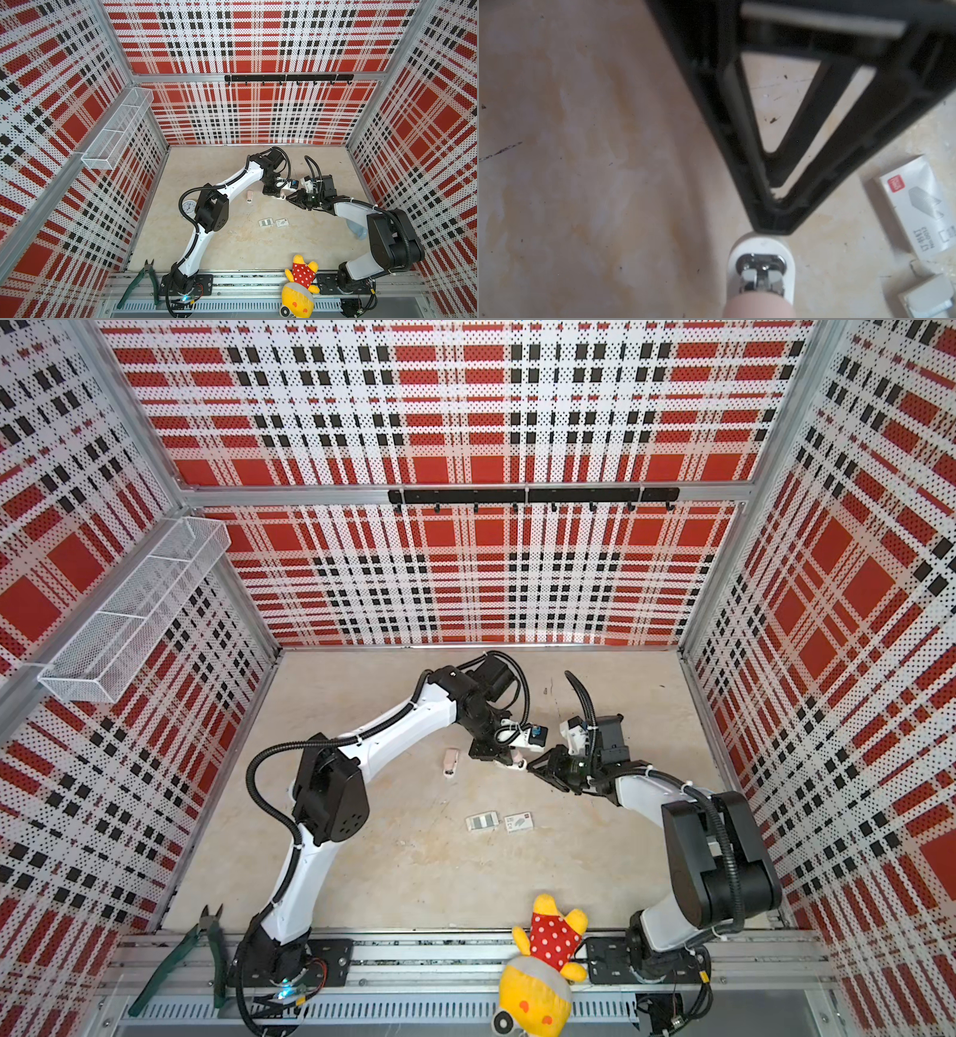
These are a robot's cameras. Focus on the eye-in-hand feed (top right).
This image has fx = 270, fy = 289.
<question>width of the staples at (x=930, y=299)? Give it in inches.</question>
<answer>About 0.8 inches</answer>
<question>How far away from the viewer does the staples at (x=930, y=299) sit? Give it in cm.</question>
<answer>About 16.7 centimetres</answer>
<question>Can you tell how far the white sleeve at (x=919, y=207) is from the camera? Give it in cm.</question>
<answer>About 16.7 centimetres</answer>
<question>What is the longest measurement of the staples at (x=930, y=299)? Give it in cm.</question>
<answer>About 3.0 centimetres</answer>
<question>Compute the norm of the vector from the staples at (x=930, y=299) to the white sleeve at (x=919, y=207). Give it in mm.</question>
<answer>About 53 millimetres</answer>
